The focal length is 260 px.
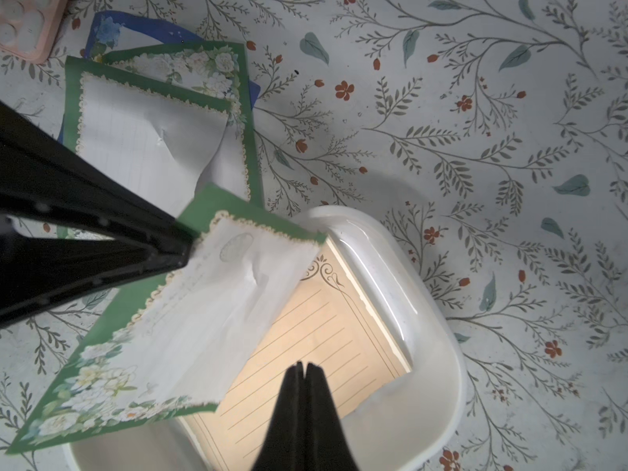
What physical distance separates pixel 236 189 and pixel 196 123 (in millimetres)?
65

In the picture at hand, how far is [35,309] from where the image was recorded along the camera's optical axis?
8.2cm

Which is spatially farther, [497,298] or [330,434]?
[497,298]

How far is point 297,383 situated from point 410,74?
0.256m

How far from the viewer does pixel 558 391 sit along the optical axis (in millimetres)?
239

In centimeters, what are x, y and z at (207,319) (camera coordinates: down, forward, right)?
(4.0, 13.7, -5.5)

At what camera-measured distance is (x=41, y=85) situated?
23.0cm

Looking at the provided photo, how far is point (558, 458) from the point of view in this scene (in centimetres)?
23.8

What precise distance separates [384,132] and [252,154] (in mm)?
120

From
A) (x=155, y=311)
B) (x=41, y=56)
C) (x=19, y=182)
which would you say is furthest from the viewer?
(x=41, y=56)

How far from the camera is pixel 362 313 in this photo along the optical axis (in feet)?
0.751

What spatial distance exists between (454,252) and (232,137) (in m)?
0.219

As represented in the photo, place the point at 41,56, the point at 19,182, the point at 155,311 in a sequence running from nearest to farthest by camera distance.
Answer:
the point at 19,182
the point at 155,311
the point at 41,56

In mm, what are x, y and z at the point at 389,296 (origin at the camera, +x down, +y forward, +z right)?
(49, 230, 65)

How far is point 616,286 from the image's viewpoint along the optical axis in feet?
0.788

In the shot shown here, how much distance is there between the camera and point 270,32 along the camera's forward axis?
23.7 cm

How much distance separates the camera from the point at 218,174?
0.231m

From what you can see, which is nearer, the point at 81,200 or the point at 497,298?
the point at 81,200

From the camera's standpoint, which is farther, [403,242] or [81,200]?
[403,242]

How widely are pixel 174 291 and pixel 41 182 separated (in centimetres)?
6.4

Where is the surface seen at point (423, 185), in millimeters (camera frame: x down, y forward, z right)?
(-42, 238, 97)

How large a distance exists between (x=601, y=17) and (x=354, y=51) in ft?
0.743

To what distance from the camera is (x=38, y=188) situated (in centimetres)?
6.1
